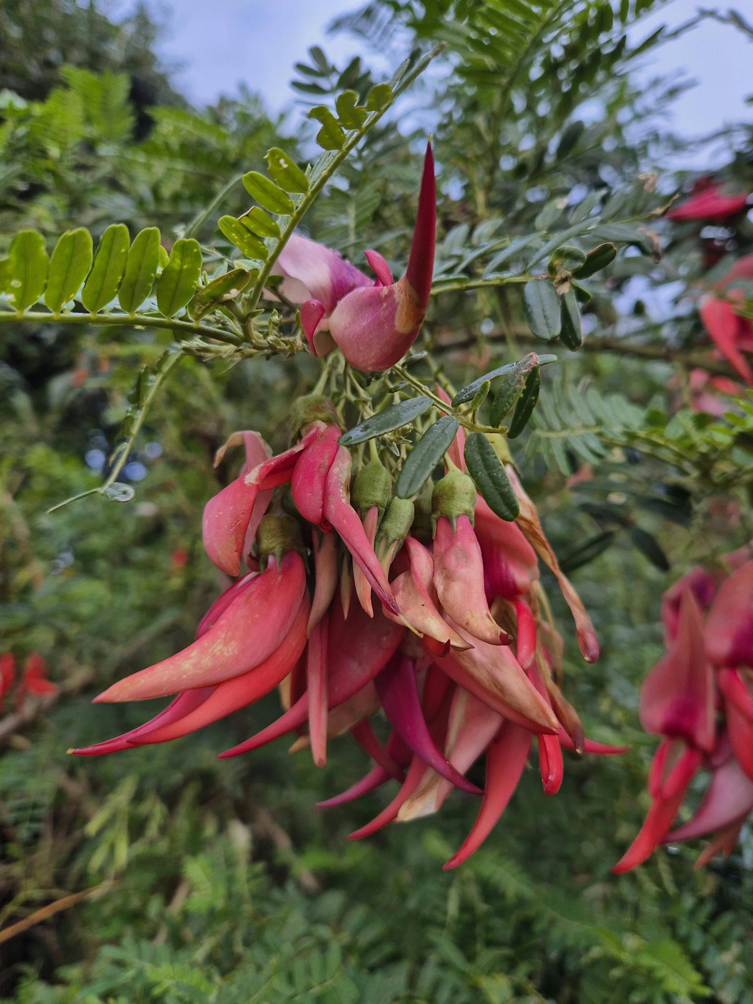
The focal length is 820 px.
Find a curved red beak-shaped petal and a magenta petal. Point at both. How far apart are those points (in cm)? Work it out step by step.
Curved red beak-shaped petal: pixel (396, 302), depth ≈ 16.8 cm
Magenta petal: pixel (681, 685), depth ≈ 26.7 cm
Offset in the image plane ≈ 13.8 cm
Depth offset = 26.7 - 16.8 = 9.9 cm
Distance = √(offset in the image plane² + depth offset²) = √(13.8² + 9.9²) = 17.0 cm
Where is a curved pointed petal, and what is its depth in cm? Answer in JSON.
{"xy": [227, 638], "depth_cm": 18.1}
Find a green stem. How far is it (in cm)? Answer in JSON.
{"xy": [326, 174], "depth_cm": 17.8}
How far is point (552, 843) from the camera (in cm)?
37.0
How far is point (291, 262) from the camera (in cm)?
19.0
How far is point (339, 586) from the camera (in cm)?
20.5
